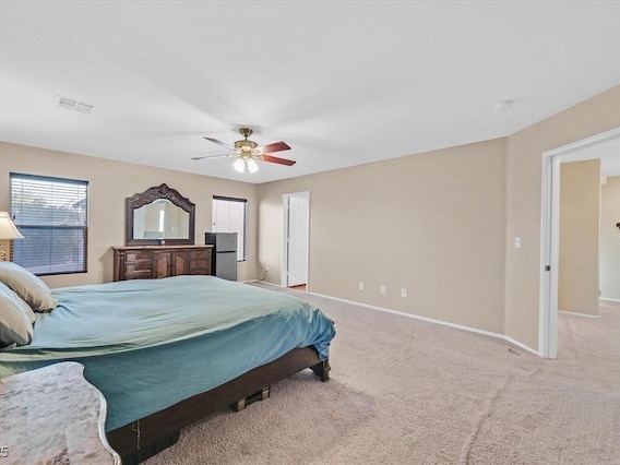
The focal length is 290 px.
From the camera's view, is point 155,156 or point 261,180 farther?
point 261,180

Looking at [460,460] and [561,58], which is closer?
[460,460]

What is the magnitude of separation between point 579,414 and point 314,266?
4.08 m

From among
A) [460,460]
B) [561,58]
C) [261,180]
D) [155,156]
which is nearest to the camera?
[460,460]

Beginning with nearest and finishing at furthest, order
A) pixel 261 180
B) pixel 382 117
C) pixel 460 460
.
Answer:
pixel 460 460 < pixel 382 117 < pixel 261 180

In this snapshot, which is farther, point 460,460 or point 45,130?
point 45,130

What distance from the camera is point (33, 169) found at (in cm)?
391

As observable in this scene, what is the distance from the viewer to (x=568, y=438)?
1894mm

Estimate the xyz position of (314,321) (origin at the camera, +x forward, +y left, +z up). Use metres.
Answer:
(2.45, -0.03, -0.74)

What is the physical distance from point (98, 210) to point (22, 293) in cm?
302

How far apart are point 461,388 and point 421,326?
1.55m

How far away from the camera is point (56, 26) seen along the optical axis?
5.26 feet

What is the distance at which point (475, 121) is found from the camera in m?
3.13

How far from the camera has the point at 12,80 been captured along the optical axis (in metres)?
2.16

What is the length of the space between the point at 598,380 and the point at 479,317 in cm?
124

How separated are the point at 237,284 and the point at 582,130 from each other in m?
3.50

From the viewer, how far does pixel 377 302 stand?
4830mm

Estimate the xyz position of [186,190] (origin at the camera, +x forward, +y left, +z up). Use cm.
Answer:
(559, 241, 81)

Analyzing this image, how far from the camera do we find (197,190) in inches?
226

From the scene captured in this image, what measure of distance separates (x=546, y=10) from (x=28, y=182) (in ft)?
18.6

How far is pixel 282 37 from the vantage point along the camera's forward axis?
175 cm

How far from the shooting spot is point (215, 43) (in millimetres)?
1782

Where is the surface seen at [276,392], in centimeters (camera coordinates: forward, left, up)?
(228, 27, -124)
